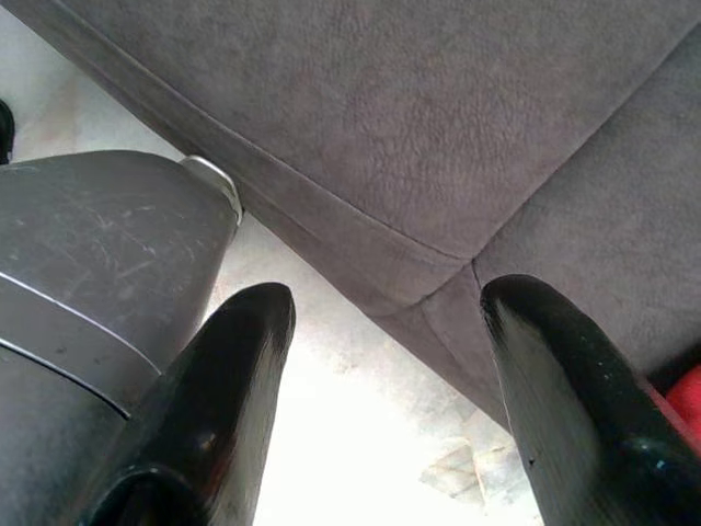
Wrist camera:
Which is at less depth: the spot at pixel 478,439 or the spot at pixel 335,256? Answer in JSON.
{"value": "spot at pixel 335,256"}
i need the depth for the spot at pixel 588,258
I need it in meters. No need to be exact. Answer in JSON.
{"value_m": 0.24}
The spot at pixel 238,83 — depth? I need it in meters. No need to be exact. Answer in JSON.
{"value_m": 0.22}
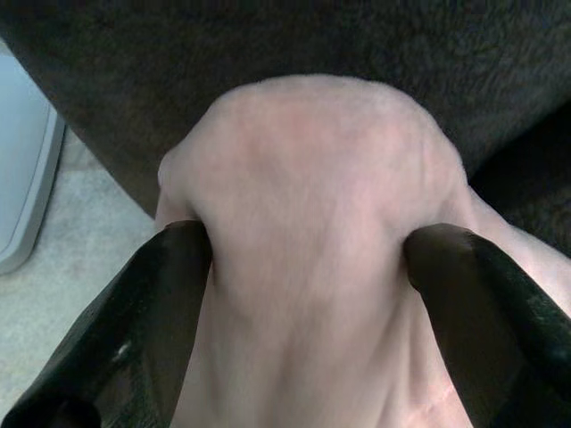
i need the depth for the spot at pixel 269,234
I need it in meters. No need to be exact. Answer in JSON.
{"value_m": 0.08}
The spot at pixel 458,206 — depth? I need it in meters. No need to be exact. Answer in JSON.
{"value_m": 0.10}
